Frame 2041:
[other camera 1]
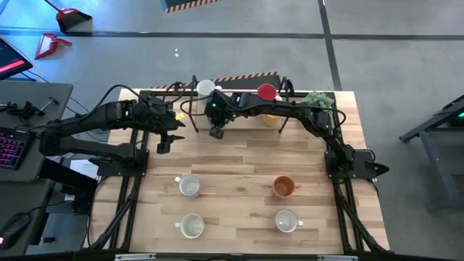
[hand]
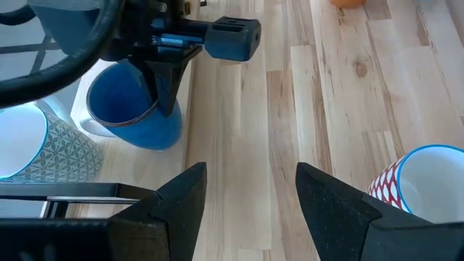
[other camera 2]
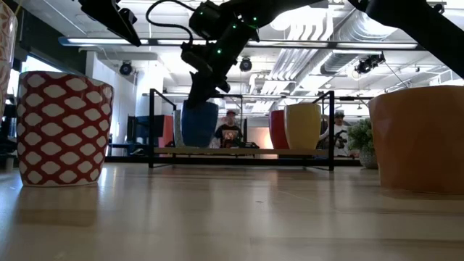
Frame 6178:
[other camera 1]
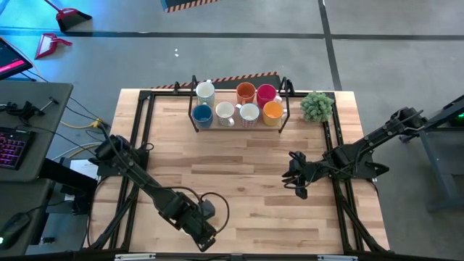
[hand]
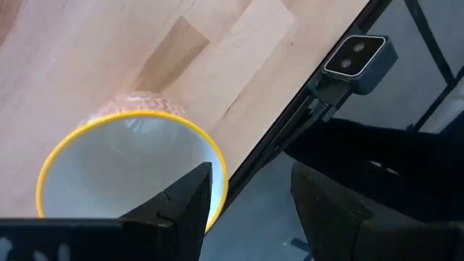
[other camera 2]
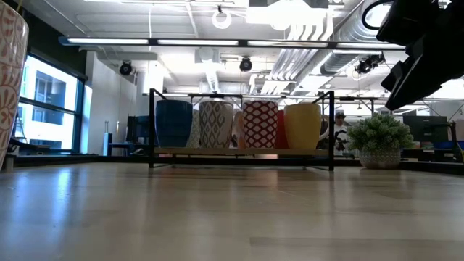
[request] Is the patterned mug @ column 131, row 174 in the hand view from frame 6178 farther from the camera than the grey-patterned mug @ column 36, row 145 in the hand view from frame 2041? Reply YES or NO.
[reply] NO
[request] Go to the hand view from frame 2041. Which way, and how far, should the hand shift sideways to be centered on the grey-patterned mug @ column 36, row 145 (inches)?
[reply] left: 8.9in
